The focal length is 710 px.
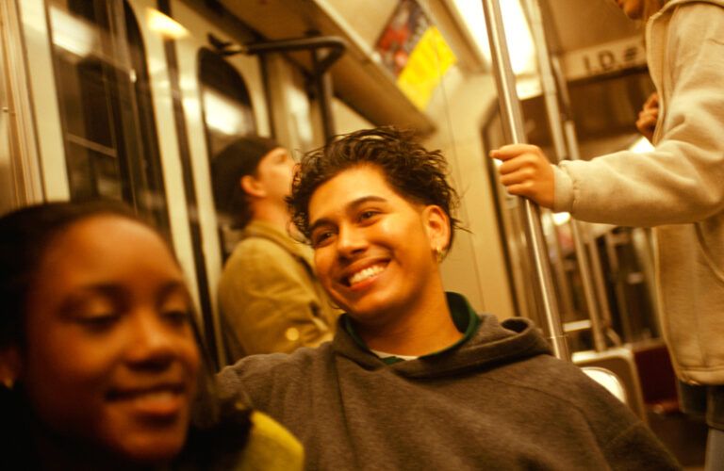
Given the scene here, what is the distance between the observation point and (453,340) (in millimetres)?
1501

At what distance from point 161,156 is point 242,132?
0.83 metres

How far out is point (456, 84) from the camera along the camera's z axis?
2.26 m

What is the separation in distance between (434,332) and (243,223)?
1575mm

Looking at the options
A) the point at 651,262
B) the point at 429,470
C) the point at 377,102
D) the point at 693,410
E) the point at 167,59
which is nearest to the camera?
the point at 429,470

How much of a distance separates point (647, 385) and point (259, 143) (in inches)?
173

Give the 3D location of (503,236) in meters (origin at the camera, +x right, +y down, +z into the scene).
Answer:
(0.42, 0.00, 2.10)

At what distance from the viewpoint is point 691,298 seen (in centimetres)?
145

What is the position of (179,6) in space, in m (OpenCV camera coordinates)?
(-0.62, -0.78, 2.42)

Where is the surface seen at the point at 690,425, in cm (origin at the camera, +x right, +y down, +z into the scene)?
(225, 130, 485)

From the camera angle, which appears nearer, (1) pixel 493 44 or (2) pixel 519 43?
(1) pixel 493 44

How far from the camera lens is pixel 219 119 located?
2975mm

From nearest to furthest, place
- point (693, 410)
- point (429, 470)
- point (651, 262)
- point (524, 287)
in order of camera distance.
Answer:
point (429, 470)
point (693, 410)
point (524, 287)
point (651, 262)

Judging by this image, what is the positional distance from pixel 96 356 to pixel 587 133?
2846 mm

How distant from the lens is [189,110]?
8.83 ft

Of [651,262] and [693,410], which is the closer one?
[693,410]

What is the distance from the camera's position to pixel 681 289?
147cm

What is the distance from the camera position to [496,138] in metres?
2.03

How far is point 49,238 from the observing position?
818mm

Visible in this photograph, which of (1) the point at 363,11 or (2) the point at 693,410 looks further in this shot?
(1) the point at 363,11

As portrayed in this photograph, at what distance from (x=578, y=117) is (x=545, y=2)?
1192 mm

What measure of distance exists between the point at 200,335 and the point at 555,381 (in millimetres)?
693

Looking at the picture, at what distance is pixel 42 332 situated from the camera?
769mm
